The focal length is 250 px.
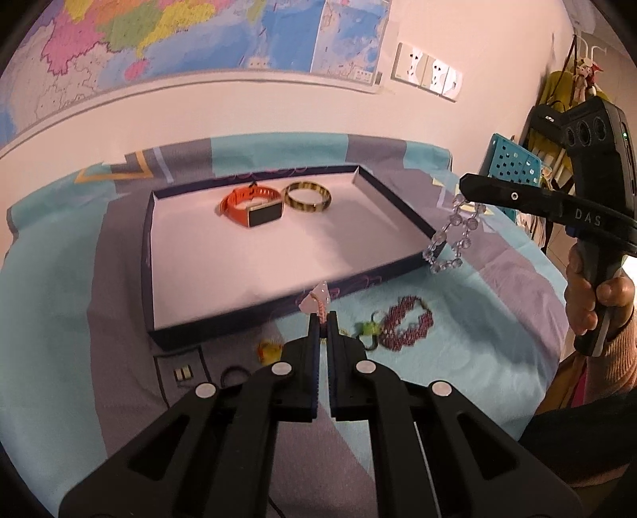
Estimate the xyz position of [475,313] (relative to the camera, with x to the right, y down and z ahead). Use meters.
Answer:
(0.170, 0.062, 0.224)

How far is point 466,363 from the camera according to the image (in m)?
0.181

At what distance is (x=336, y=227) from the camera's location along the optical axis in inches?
11.08

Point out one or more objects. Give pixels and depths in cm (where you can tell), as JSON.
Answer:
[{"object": "black ring", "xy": [235, 375]}, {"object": "tortoiseshell bangle", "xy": [307, 196]}, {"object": "orange watch", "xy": [255, 207], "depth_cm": 24.2}, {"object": "pink ring", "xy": [319, 300]}, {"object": "yellow ring", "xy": [269, 351]}, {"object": "bedspread", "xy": [458, 359], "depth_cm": 18.3}]

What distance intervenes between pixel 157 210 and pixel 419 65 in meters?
0.552

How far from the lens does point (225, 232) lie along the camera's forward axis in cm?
24.2

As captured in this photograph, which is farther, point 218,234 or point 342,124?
point 342,124

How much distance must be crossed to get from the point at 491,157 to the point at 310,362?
39.87 inches

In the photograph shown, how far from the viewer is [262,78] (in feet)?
0.972

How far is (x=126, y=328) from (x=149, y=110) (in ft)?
0.992

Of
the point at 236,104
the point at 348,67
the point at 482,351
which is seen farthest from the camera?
the point at 348,67

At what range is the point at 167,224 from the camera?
0.769 ft

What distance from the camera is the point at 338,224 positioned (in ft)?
0.939

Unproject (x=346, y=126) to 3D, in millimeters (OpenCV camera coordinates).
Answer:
(52, -255, 427)

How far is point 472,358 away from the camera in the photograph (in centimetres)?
18.5

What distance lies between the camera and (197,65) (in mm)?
234

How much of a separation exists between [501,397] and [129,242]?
0.408m

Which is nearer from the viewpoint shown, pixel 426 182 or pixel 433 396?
pixel 433 396
